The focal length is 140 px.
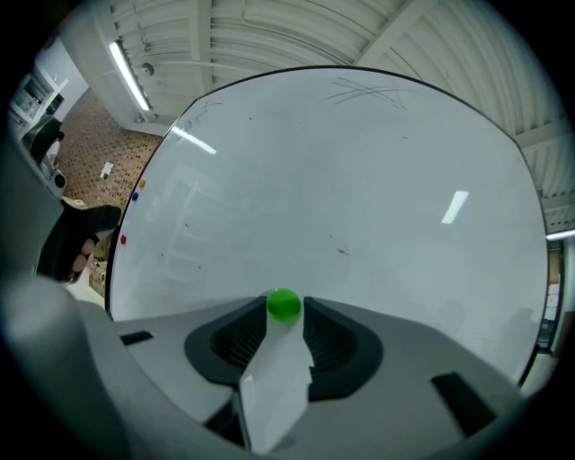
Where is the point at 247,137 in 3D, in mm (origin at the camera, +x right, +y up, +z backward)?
(-62, 139, -182)

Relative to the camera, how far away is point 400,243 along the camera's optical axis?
101 mm

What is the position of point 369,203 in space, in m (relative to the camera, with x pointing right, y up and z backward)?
(0.078, 0.024, -0.117)

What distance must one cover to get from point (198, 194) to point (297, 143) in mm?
156

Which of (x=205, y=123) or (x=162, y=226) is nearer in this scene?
(x=162, y=226)

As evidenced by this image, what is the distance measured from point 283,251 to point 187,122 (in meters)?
0.471

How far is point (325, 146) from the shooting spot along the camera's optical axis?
0.145 metres

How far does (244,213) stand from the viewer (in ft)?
0.477

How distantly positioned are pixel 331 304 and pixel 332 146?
16.6 centimetres

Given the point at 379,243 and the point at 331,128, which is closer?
the point at 379,243

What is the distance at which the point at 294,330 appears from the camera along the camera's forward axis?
0.336 feet

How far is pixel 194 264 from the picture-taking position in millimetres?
145

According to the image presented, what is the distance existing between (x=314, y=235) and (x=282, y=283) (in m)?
0.052

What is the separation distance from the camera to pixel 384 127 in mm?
134

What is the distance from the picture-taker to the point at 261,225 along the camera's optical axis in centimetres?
13.6

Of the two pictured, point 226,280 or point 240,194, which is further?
point 240,194

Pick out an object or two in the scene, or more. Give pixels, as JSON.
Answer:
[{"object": "green magnet", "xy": [285, 305]}]

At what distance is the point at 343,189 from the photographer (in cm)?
12.7
